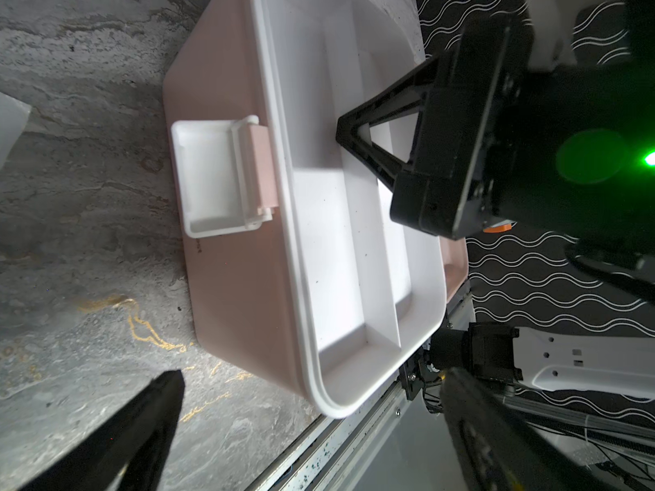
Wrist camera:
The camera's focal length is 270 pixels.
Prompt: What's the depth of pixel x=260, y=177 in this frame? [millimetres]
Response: approx. 106 millimetres

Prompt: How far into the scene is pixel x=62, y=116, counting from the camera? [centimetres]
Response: approx. 15.3 centimetres

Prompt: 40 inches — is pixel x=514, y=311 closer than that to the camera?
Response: yes

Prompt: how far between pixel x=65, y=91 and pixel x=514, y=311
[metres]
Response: approx. 0.813 metres

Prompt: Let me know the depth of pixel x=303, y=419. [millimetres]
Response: approx. 276 millimetres

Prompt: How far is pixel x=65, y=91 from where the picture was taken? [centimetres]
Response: approx. 15.5 centimetres

